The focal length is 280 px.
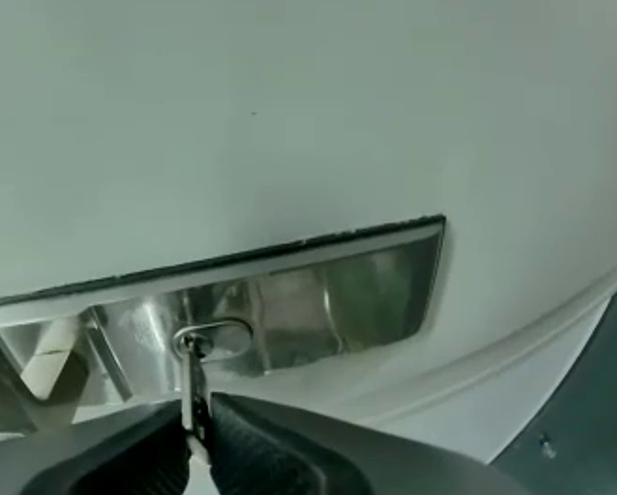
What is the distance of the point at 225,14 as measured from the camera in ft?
0.276

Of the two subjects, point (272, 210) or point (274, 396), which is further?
point (274, 396)

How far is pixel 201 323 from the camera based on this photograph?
126 mm

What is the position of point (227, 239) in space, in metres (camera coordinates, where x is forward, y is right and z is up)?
(0.119, -0.034, 0.004)

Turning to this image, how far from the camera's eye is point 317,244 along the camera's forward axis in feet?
0.453

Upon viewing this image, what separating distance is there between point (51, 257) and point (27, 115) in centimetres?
6.2

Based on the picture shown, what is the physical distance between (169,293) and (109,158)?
65 millimetres

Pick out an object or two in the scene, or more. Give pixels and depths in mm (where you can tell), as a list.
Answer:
- lock [346, 291]: 151 mm
- key [192, 385]

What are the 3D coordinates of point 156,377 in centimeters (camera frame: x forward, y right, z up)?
(12.5, -7.5, -7.0)

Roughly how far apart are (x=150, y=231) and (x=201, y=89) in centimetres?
6.0

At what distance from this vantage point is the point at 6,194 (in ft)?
0.229

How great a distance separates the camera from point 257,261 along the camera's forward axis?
0.126 m

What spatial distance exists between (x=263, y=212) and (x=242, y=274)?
2.8 cm

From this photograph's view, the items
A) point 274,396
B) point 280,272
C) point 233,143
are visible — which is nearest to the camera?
point 233,143

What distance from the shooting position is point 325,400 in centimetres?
20.0

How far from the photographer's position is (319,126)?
116mm

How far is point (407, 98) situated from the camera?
12.7 centimetres

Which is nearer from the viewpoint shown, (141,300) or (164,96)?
(164,96)
